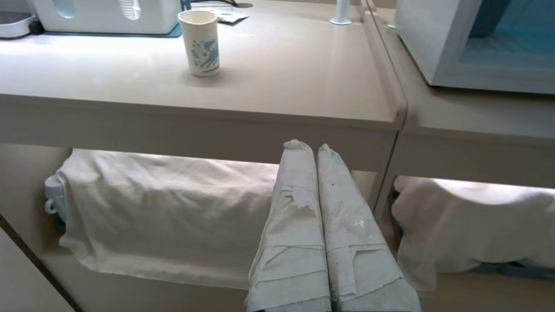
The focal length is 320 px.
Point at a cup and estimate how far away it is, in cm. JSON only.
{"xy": [199, 43], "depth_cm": 50.8}
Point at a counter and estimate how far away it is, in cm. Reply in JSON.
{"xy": [286, 88], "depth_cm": 52.7}
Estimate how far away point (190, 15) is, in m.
0.520
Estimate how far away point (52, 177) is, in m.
0.804
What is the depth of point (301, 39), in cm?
71.4
